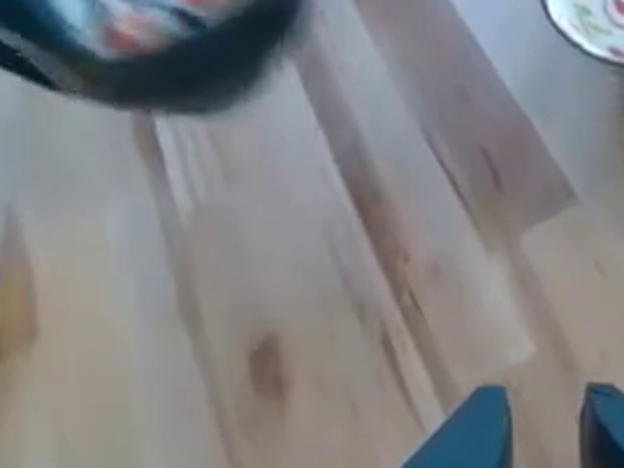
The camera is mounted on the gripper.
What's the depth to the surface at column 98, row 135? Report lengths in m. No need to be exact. 0.48 m
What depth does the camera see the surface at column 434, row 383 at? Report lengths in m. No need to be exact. 0.29 m
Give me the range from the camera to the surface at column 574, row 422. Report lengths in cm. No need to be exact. 25 cm
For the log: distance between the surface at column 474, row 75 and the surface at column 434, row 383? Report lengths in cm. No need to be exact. 15 cm
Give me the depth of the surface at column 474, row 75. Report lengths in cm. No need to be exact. 35 cm
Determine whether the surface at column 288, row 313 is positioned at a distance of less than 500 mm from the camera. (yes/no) yes
